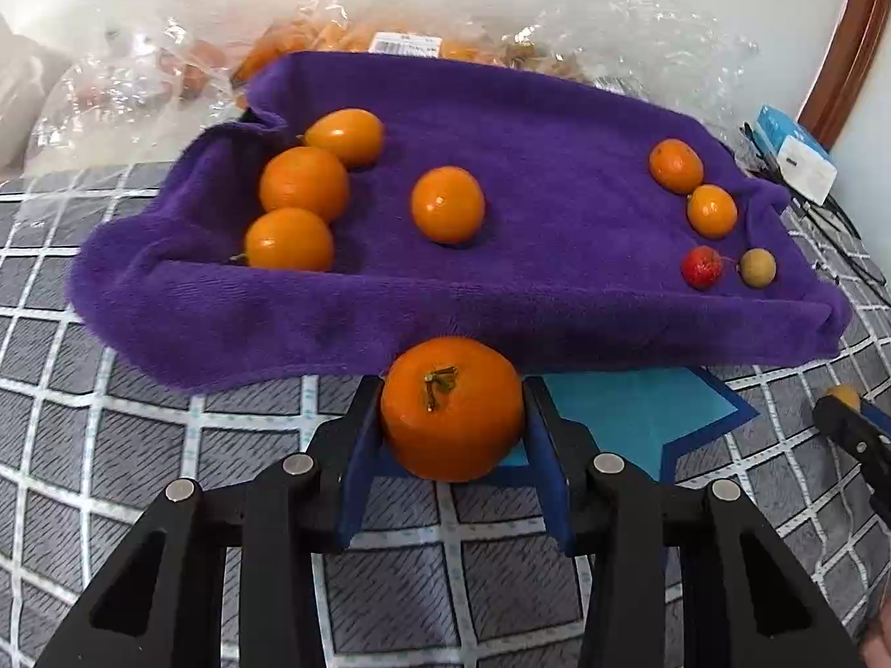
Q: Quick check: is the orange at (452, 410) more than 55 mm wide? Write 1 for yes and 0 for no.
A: 0
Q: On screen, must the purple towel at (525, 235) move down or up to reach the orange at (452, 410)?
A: down
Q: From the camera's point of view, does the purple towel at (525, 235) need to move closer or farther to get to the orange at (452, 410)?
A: closer
